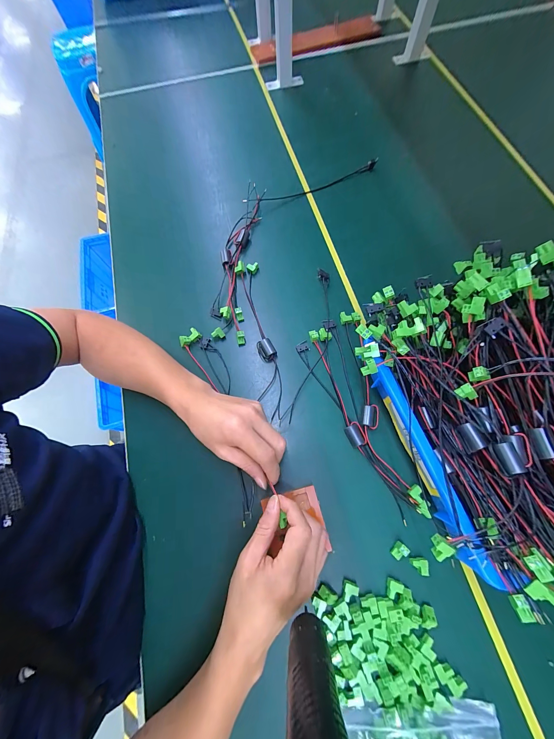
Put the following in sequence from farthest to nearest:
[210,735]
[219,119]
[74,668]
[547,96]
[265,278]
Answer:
[547,96] > [219,119] > [265,278] > [210,735] > [74,668]

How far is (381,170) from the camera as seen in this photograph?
1.786ft

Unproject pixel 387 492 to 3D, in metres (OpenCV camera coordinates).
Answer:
(0.145, 0.162, 0.350)

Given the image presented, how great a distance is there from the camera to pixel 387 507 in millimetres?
345

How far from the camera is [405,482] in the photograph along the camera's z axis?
35.4 cm

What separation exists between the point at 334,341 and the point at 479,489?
255mm

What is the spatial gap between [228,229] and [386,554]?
556 millimetres

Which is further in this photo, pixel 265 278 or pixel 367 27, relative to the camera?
pixel 367 27

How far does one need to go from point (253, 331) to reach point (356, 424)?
21.6 cm

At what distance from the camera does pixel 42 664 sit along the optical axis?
183mm

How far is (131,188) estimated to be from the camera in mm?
787

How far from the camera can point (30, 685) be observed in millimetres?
173

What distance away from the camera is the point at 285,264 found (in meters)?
0.473

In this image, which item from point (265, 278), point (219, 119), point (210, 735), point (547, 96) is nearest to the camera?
point (210, 735)

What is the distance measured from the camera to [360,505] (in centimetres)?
35.4

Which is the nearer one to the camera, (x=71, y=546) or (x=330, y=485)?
(x=71, y=546)

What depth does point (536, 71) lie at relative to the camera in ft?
2.821

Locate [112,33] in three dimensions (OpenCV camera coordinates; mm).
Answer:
(-473, -964, 765)

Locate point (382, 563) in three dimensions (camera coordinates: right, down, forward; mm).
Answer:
(130, 237, 325)

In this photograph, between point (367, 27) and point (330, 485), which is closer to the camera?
point (330, 485)

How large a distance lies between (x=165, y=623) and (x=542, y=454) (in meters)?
0.445

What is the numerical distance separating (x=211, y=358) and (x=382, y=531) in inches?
13.33

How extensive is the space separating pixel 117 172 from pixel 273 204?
575mm
